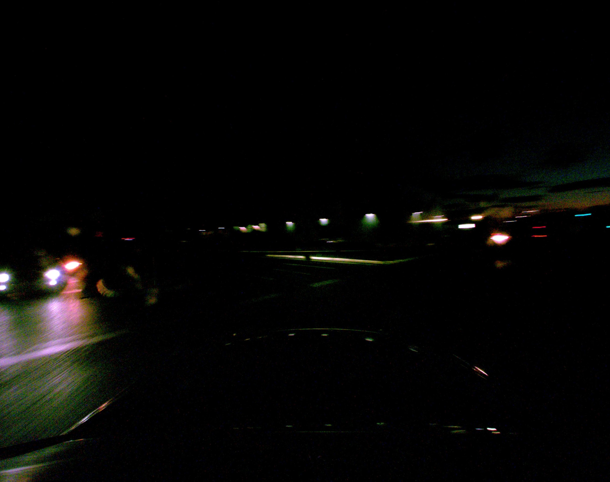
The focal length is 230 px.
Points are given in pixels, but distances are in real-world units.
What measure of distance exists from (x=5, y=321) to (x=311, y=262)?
1225 centimetres

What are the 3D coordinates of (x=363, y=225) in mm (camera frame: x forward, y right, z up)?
(46032, 10922, 2801)

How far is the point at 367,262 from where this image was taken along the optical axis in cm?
1370

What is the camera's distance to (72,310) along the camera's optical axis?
6277 mm

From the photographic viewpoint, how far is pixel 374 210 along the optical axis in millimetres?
44328

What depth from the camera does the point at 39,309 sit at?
6632mm

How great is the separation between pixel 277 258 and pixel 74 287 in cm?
1142

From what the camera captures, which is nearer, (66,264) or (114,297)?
(114,297)

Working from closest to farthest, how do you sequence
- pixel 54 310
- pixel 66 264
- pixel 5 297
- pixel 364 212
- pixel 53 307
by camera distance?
pixel 54 310, pixel 53 307, pixel 5 297, pixel 66 264, pixel 364 212

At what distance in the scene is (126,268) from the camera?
16784mm

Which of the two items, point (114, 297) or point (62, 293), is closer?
point (114, 297)

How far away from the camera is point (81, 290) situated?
31.5 ft

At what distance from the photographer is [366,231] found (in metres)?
45.6

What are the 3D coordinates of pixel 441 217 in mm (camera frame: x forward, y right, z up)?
(61979, 35805, 5827)

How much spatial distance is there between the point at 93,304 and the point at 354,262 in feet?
39.1

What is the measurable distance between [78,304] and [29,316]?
1119 millimetres

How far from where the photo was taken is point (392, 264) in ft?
40.8

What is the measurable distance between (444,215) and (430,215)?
15.5 m

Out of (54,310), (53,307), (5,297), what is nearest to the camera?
(54,310)

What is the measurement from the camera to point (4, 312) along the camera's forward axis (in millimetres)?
6469

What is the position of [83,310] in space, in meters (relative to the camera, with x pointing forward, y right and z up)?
(6.27, -6.20, -1.91)

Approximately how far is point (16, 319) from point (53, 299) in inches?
109

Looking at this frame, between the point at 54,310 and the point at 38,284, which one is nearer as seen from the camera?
the point at 54,310
